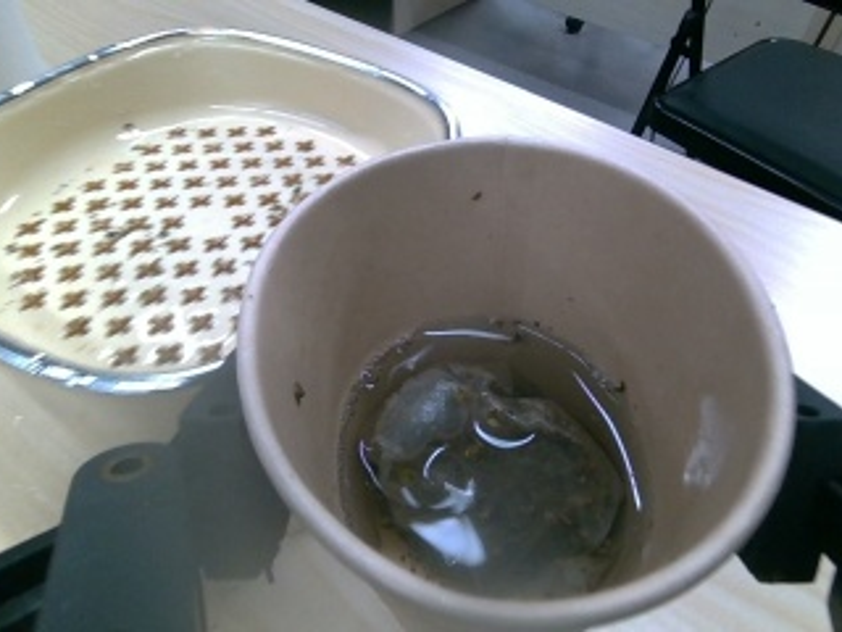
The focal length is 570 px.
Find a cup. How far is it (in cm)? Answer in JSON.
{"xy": [477, 227], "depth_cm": 11.0}
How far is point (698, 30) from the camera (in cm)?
88.7
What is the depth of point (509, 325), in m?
0.135
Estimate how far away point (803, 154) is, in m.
0.805
